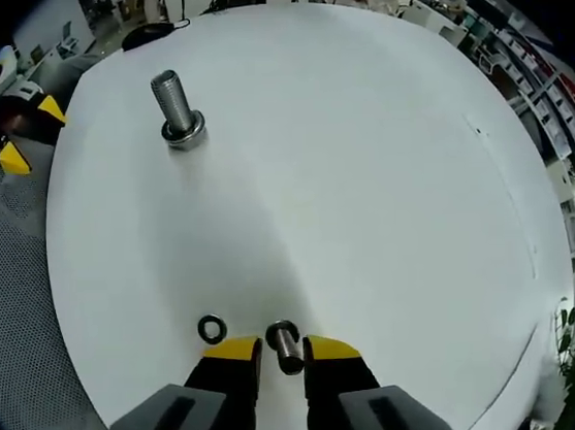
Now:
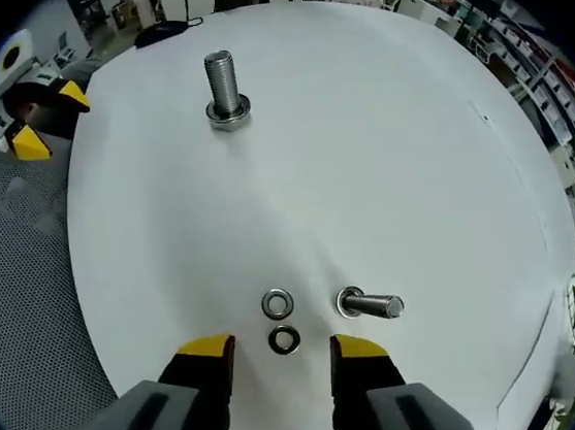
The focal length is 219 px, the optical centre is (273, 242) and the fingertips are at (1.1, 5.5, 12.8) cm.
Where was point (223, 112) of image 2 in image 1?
[178, 131]
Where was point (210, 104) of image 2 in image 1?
[168, 121]
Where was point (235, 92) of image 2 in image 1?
[187, 110]
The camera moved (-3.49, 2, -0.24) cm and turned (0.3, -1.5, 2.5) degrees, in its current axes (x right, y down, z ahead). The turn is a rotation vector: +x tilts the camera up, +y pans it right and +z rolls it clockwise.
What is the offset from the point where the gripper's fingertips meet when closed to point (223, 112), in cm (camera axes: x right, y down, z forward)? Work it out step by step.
Same point in image 1: (178, 131)
Lens distortion: too large to triangulate
Depth ≈ 14.9 cm
Right of the camera ≈ -4.0 cm
Down from the camera ≈ -10.3 cm
From the fingertips = (right, down, depth) - fingertips = (-4.0, -10.3, 14.9) - (1.1, 5.5, 12.8) = (-5.1, -15.8, 2.1) cm
Between the fingers? no
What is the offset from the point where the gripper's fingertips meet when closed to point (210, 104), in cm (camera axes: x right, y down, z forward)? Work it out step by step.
Same point in image 1: (168, 121)
Lens distortion: too large to triangulate
Depth ≈ 15.2 cm
Right of the camera ≈ -5.3 cm
Down from the camera ≈ -11.6 cm
From the fingertips = (right, down, depth) - fingertips = (-5.3, -11.6, 15.2) - (1.1, 5.5, 12.8) = (-6.4, -17.1, 2.4) cm
Between the fingers? no
